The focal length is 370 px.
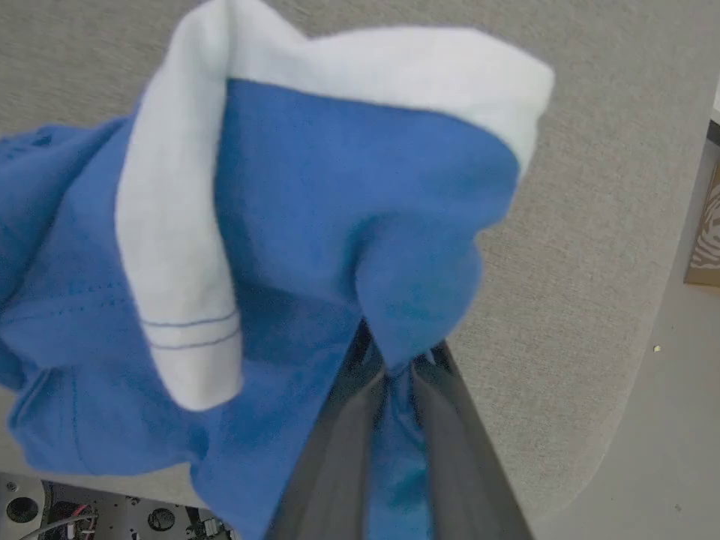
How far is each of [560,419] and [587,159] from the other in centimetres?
14.6

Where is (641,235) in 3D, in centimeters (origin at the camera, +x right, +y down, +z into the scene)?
(16.4, -2.1, 19.9)

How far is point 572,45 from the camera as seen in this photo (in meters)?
0.193

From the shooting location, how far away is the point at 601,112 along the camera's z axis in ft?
0.640

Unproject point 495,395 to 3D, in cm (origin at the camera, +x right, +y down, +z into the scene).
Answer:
(7.2, 6.7, 18.6)

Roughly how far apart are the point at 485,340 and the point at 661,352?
0.601 meters

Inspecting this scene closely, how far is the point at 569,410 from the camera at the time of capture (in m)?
0.191

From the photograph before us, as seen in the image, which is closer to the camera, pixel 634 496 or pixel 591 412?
pixel 591 412

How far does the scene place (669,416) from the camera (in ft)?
1.865

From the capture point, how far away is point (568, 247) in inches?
7.52

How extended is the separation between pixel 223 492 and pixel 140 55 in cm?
17.5

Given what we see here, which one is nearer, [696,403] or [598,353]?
[598,353]

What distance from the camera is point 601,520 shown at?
564 mm

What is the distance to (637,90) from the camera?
19.9 cm

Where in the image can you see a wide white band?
(169,262)

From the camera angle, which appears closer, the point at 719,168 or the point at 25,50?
the point at 25,50

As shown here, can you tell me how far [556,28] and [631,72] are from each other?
0.053 m

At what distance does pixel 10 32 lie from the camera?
162mm

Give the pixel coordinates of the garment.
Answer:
[341, 203]
